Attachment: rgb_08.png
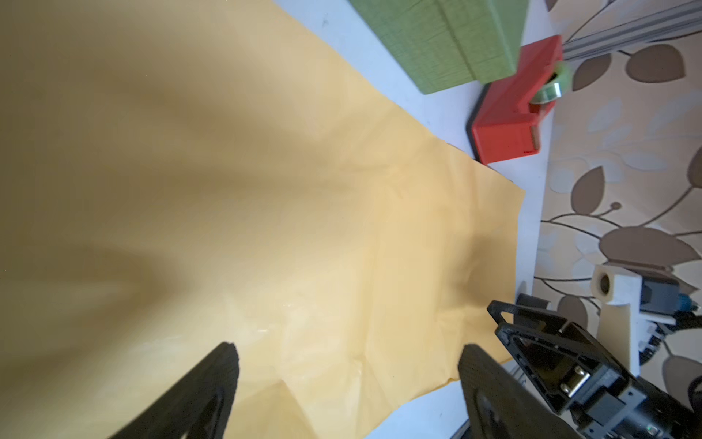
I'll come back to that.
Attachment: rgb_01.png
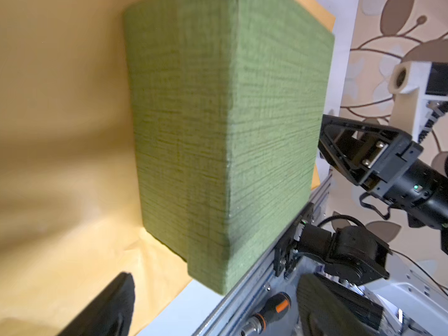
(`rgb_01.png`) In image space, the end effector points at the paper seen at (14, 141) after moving up.
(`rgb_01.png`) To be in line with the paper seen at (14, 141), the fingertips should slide 8.5 centimetres left.
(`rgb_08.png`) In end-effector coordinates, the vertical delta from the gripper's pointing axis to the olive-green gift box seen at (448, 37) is 11.7 centimetres up.
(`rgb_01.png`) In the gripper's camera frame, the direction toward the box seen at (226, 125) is up.
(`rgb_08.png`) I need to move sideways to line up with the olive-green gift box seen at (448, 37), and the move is 6.9 centimetres right.
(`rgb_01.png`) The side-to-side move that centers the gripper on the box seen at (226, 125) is 0.5 centimetres right.
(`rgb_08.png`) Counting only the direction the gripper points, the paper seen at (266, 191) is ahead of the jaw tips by 7.0 centimetres.
